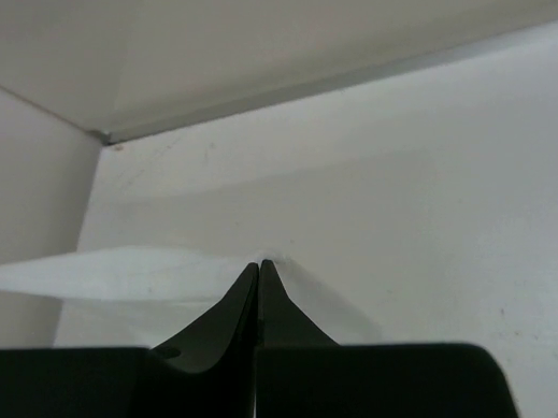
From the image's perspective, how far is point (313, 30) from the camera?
479 mm

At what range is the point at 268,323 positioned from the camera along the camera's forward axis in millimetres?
90

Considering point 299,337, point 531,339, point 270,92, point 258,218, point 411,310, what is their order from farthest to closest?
point 270,92 → point 258,218 → point 411,310 → point 531,339 → point 299,337

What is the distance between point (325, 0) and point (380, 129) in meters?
0.153

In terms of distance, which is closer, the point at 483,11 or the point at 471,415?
the point at 471,415

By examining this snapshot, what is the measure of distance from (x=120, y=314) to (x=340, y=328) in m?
0.366

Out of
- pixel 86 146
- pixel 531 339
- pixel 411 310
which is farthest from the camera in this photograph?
pixel 86 146

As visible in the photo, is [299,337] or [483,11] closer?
[299,337]

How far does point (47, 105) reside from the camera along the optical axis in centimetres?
75.0

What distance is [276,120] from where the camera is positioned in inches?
23.31

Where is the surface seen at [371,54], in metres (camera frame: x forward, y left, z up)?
(0.509, -0.111, 0.185)

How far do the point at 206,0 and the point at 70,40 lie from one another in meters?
0.216

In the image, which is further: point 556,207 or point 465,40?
point 465,40

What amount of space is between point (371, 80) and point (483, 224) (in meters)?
0.228

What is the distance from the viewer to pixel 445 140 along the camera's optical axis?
1.471 feet

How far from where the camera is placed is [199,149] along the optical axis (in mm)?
664

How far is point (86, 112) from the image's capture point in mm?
753

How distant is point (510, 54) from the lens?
0.440m

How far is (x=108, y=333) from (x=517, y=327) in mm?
558

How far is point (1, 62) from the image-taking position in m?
0.621

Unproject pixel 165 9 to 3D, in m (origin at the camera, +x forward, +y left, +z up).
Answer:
(0.467, 0.126, 0.221)

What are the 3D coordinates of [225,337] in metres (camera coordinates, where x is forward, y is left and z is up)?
(0.082, 0.011, -0.025)

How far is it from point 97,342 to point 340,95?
520 mm
